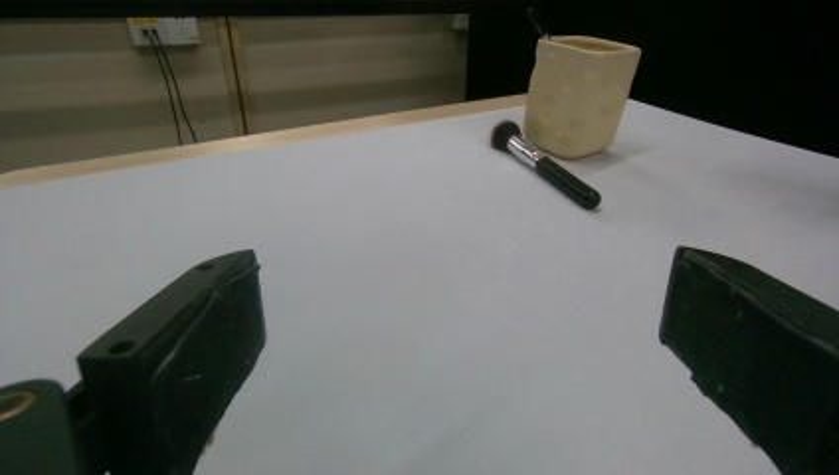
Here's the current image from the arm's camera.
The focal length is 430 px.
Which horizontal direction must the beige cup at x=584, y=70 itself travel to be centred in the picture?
left
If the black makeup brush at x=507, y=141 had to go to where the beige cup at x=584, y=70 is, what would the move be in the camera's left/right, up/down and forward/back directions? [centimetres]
right by 6.2 / up by 5.5 / back by 5.4
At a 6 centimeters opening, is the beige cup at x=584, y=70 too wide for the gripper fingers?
yes
